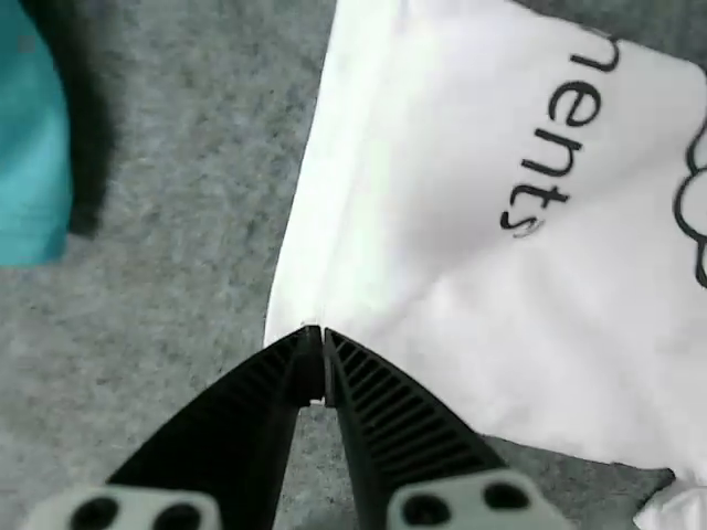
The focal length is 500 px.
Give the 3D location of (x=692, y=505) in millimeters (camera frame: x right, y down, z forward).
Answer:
(174, 122, 245)

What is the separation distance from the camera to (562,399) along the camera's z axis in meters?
0.209

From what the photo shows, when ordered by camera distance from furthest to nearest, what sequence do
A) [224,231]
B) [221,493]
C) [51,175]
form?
1. [224,231]
2. [51,175]
3. [221,493]

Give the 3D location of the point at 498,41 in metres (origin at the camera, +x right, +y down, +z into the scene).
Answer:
(0.047, -0.064, 0.149)

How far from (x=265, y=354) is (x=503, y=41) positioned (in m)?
0.113

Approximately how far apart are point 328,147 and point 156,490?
0.116m

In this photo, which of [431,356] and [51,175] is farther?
[431,356]

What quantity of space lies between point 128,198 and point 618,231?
0.170 metres

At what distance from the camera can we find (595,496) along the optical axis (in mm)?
247

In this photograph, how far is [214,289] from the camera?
0.625 feet

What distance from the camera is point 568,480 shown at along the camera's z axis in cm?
24.1

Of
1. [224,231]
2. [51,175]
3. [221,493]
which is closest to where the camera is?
[221,493]

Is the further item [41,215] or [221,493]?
[41,215]

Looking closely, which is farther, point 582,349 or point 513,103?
point 582,349

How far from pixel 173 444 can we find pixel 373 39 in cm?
12.2

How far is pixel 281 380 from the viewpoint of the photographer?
4.30 inches

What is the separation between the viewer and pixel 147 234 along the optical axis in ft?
0.591

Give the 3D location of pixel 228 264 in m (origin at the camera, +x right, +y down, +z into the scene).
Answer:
(-0.041, 0.002, 0.185)

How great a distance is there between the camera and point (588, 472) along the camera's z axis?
238 millimetres

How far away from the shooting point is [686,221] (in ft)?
0.569

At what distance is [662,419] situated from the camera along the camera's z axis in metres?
0.212

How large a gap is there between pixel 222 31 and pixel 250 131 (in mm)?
30

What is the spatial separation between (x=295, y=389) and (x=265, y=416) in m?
0.021
